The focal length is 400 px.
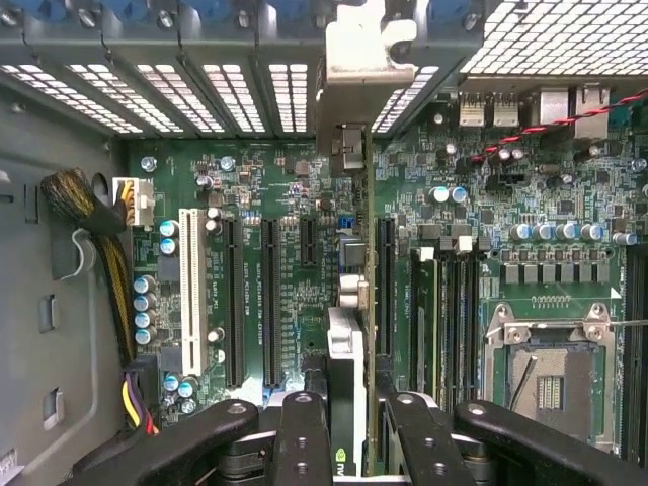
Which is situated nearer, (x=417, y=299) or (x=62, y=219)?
(x=62, y=219)

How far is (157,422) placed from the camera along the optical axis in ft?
0.69

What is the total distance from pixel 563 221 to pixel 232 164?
187 millimetres

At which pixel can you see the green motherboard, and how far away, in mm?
[284,203], 217 mm

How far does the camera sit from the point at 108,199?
0.20m

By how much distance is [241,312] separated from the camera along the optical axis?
0.709ft

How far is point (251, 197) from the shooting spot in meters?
0.22

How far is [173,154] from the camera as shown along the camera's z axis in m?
0.21

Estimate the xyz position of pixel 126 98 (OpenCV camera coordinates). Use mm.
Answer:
(-74, -56, 148)

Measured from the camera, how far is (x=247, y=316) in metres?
0.22

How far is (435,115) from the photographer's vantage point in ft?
0.68

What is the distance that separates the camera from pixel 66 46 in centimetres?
10.6

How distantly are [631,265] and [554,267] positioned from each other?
49mm

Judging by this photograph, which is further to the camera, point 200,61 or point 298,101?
point 298,101

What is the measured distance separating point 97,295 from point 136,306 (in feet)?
0.07

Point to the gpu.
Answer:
(352,344)

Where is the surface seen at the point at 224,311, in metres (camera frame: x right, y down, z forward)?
(-0.054, 0.034, 0.217)

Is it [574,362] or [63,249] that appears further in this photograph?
[574,362]

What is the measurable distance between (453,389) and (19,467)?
198 millimetres
